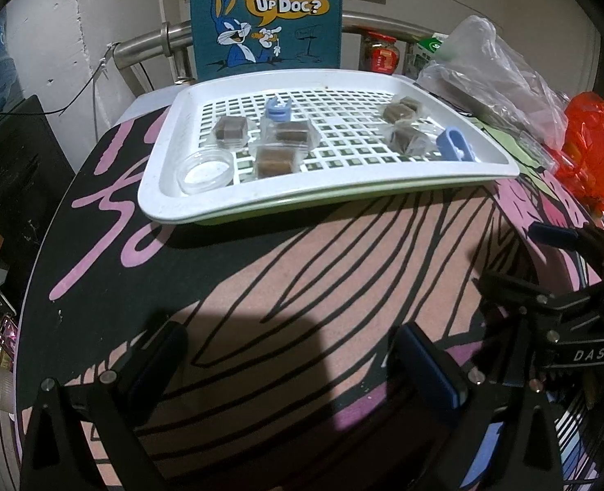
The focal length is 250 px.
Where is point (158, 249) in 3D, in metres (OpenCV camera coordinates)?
(-0.090, 0.002, 0.139)

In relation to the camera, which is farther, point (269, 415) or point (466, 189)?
point (466, 189)

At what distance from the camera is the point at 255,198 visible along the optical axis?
0.116 metres

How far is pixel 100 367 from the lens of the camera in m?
0.090

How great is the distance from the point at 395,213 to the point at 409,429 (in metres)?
0.133

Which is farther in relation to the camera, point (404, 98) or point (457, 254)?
point (404, 98)

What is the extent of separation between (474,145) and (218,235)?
0.270m

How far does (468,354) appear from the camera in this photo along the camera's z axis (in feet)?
0.340

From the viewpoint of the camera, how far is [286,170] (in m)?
0.147

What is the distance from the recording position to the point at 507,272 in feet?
0.447

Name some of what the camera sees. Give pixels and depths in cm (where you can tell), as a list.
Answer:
- blue clip (454, 144): 18.1 cm
- shallow clear round dish (207, 170)
- table (253, 269): 13.4 cm
- white slotted tray (164, 203): 11.4 cm

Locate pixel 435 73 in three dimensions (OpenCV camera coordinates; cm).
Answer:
(25.0, -31.9, 33.7)

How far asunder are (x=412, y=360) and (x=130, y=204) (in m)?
0.212

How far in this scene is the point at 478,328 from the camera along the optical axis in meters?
0.113

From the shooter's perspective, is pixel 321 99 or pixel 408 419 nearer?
pixel 408 419

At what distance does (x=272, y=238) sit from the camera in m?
0.148

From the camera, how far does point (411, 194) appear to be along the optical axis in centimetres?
17.8

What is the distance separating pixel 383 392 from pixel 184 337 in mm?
94
